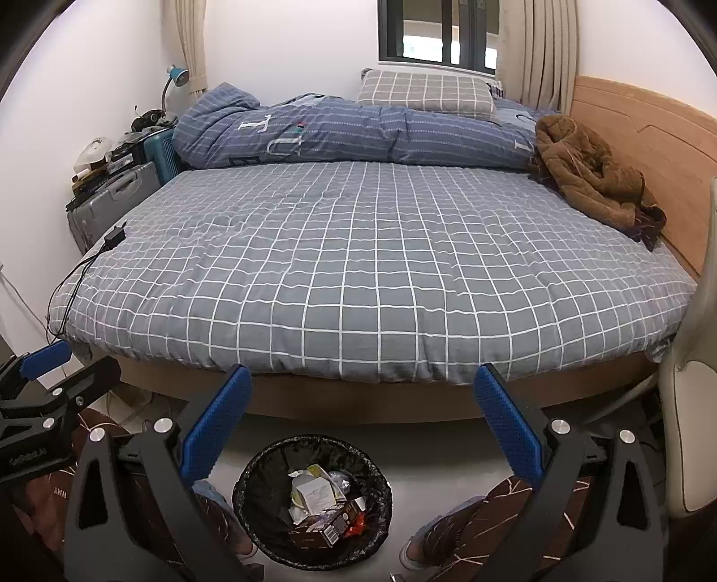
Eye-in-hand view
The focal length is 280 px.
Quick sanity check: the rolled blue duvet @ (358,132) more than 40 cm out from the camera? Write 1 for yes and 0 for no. 1
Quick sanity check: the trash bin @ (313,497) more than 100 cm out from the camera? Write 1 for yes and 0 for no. 0
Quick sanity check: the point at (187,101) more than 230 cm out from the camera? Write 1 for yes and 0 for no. 0
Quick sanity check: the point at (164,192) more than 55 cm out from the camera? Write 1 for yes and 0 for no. 1
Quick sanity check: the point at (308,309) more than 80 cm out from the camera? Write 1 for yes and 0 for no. 0
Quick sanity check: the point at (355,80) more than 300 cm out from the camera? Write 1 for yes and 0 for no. 0
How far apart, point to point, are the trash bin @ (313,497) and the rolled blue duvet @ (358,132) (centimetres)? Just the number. 111.5
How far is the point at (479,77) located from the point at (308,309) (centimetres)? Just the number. 154.0
